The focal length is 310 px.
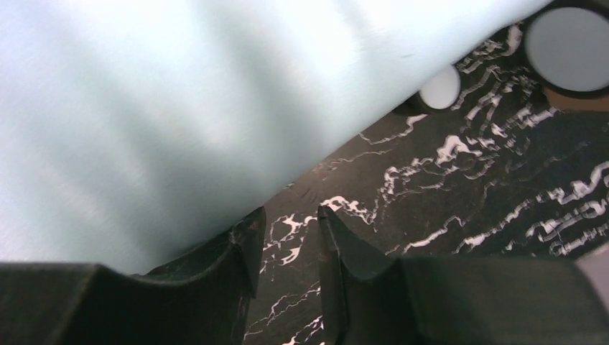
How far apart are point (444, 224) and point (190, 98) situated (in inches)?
13.74

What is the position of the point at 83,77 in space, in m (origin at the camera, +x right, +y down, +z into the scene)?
(-0.072, -0.032, 0.100)

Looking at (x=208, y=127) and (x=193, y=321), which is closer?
(x=193, y=321)

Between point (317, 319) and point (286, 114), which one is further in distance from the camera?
point (317, 319)

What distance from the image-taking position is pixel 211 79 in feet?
0.361

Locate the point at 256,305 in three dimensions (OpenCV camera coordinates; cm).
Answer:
(-5.5, 14.8, 35.3)

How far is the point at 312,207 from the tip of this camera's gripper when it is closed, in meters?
0.193

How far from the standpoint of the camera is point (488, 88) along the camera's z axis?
350mm

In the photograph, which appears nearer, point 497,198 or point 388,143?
point 388,143

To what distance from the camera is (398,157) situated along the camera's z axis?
0.347 metres

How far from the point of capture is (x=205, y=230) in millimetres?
126

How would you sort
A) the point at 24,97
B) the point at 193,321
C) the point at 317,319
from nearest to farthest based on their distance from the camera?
1. the point at 193,321
2. the point at 24,97
3. the point at 317,319

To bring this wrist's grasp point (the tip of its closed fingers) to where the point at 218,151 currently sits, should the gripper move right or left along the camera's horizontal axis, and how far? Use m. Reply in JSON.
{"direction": "left", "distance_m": 0.025}

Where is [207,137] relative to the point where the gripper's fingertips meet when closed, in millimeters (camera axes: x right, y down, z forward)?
(-28, -32, -34)

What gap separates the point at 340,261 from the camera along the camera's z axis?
8.1 centimetres

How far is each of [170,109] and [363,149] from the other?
0.836ft

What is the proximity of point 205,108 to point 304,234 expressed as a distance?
25.3cm

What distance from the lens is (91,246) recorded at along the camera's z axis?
112mm

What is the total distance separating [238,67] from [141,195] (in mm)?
58

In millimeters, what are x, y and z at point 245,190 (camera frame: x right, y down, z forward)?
(-24, 6, 126)

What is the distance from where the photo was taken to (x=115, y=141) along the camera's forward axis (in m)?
0.107

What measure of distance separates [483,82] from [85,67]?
375 mm

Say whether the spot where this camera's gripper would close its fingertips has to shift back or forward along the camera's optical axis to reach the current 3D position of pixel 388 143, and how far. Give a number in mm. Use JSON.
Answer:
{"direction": "forward", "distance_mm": 193}

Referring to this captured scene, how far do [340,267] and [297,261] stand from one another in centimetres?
28.6

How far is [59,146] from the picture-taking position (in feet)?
0.336

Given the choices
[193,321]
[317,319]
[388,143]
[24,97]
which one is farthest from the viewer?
[317,319]

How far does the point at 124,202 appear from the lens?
11.2 cm
